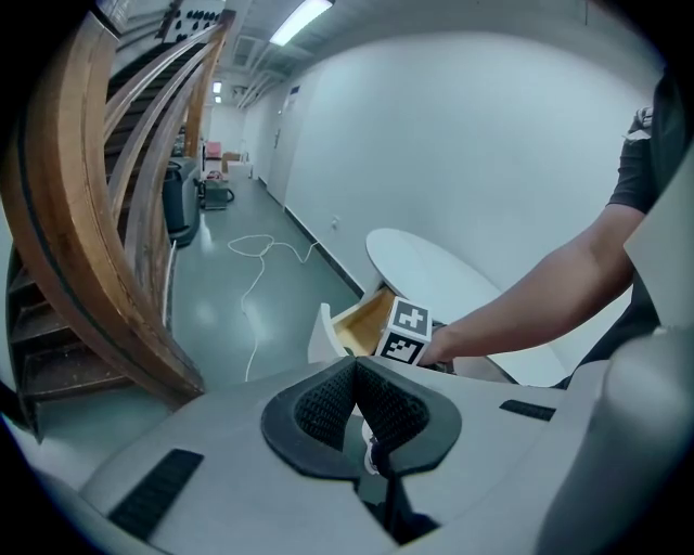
Tell which is farther away: the point at x=348, y=371 or the point at x=434, y=186. Tell me briefly.

The point at x=434, y=186.

Depth ordering question: the point at x=321, y=153 in front of the point at x=375, y=147 relative to the camera?

no

What's the camera's distance to the point at x=436, y=133? I need it in centimetres. No need to be exact. Answer in a sentence.

It's 69 cm away.

What's the camera depth reading for the point at x=236, y=203? I need it in centimetres. No need to be exact. Answer in a sentence.

It's roughly 203 cm from the lens.

Depth reading at the point at x=320, y=231? I need it in centimetres. No need to be exact. Tell me briefly.

Looks like 167 cm.

